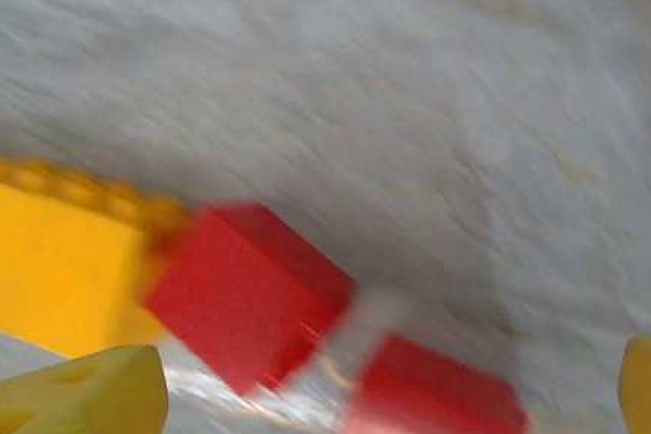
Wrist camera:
How far in the gripper's pointing direction does the long yellow-orange lego @ (32, 249) lie beyond the fingertips? Answer in a sentence.
Answer:
Ignoring sideways offset, the long yellow-orange lego @ (32, 249) is ahead of the fingertips along the tool axis by 0.058 meters.
How far in the gripper's pointing direction does the red lego @ (246, 291) lie beyond the fingertips? Answer in a sentence.
Answer:
Ignoring sideways offset, the red lego @ (246, 291) is ahead of the fingertips along the tool axis by 0.044 meters.
Should the hand be moved left or right to match up with the red lego @ (246, 291)? Answer in a sentence.
Answer:
Horizontally, the red lego @ (246, 291) is offset from the gripper to the left.
What's the left-right separation from the fingertips to the long yellow-orange lego @ (32, 249)? Answer in a sentence.
Answer:
To be in line with the long yellow-orange lego @ (32, 249), the fingertips should slide 0.095 meters left.
